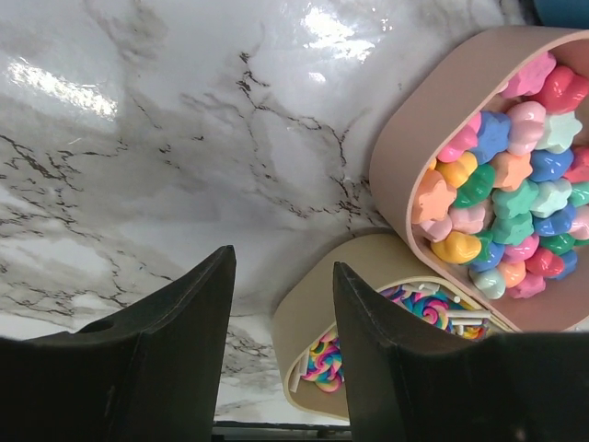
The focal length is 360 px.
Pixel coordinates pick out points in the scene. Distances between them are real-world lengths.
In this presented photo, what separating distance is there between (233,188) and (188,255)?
0.04 meters

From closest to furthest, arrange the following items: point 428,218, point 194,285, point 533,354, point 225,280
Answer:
point 533,354 < point 194,285 < point 225,280 < point 428,218

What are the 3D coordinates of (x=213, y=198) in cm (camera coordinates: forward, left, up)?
(15.8, 3.7, 1.2)

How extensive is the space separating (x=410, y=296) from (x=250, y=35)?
14.3 cm

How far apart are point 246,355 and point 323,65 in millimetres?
169

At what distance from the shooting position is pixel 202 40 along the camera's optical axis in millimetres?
124

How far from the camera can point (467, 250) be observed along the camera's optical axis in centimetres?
17.9

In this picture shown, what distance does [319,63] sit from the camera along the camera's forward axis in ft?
0.46

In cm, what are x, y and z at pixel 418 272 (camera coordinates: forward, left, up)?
(15.7, -5.3, -2.0)

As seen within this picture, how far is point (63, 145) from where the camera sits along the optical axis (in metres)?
0.13

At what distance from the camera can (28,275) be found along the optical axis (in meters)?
0.15

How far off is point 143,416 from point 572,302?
264 mm

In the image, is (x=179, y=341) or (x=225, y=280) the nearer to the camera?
(x=179, y=341)

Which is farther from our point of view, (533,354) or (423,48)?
(423,48)

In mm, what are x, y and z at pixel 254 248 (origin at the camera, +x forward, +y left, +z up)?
(179, 21, -11)

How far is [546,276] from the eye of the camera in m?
0.23

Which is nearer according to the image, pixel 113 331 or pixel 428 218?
pixel 113 331

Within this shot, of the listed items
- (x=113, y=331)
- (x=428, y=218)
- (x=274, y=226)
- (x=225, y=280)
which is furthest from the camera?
(x=274, y=226)

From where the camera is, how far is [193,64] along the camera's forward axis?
12.8cm

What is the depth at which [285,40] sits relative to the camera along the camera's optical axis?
5.17 inches

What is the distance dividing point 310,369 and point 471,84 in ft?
0.52

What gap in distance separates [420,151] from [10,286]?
17.9cm

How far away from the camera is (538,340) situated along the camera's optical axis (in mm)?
34
